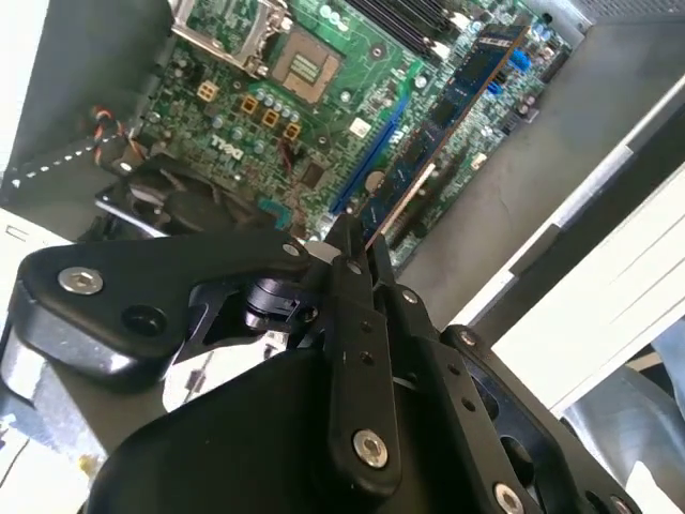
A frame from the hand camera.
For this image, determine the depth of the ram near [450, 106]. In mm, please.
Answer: 141 mm
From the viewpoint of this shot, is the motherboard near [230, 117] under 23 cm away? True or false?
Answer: False
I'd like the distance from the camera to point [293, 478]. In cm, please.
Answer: 6.2 cm
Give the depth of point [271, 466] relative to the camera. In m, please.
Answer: 0.062 m
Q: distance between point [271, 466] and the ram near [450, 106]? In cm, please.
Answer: 12.3 cm
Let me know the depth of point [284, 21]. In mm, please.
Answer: 295 mm
